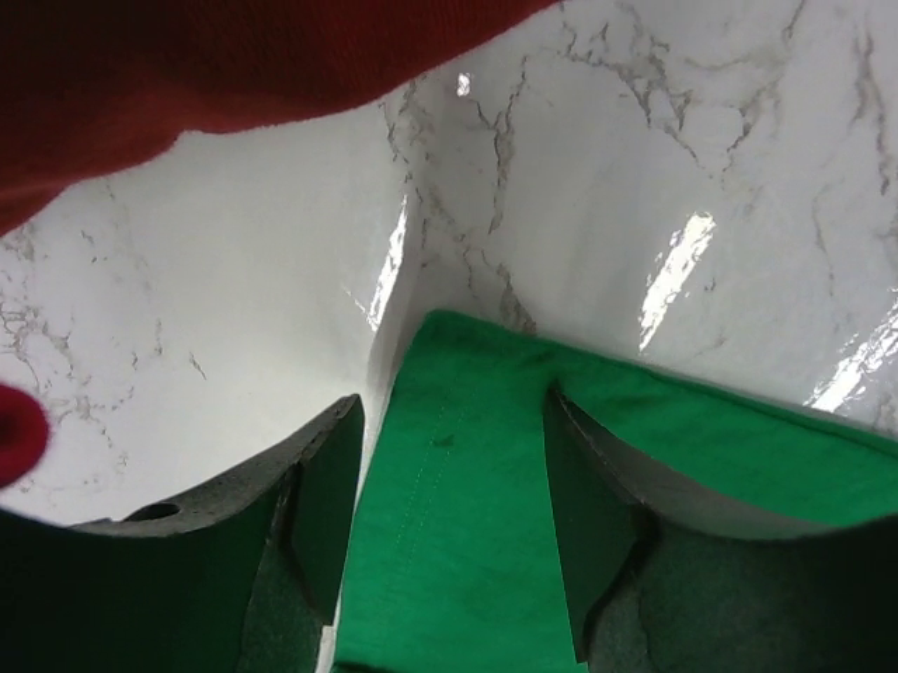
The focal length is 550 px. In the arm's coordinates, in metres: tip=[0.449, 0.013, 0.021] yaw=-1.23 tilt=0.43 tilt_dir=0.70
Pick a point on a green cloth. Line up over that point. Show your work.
Green cloth: pixel (453, 589)
Going straight down, the gripper lands at: (454, 396)
Error right in the image ≈ -0.002 m
Error up in the image ≈ -0.086 m
Image right, in the arm's axes = (cos(yaw), sin(yaw)) = (cos(-1.23), sin(-1.23)) = (0.334, -0.942)
Image up, in the arm's axes = (-sin(yaw), cos(yaw)) = (0.942, 0.334)
Move = error right · image right + error up · image up = -0.002 · (0.334, -0.942) + (-0.086) · (0.942, 0.334) = (-0.082, -0.027) m
Target = tip + move = (0.449, 0.013) + (-0.082, -0.027) = (0.367, -0.014) m
Length of the move = √((-0.082)² + (-0.027)²) = 0.086 m
Lined up already (within 0.02 m)? 0.086 ≥ 0.02, so no
